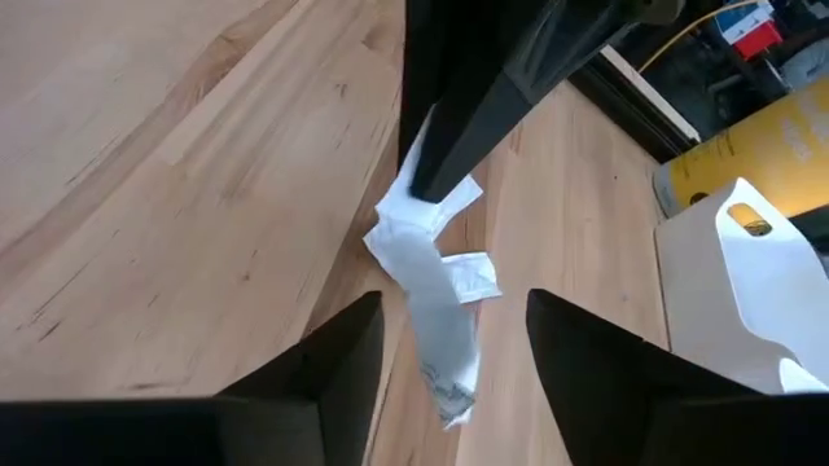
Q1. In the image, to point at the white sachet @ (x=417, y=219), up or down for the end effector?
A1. Judging by the wrist camera, the tool tip reaches alignment with the white sachet @ (x=417, y=219) by moving up.

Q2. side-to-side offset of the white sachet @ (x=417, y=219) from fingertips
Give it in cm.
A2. I need to move sideways to line up with the white sachet @ (x=417, y=219), and the move is 1.2 cm to the left.

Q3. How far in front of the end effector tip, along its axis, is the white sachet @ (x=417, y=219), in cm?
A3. In the gripper's forward direction, the gap from the tips to the white sachet @ (x=417, y=219) measures 1.1 cm.

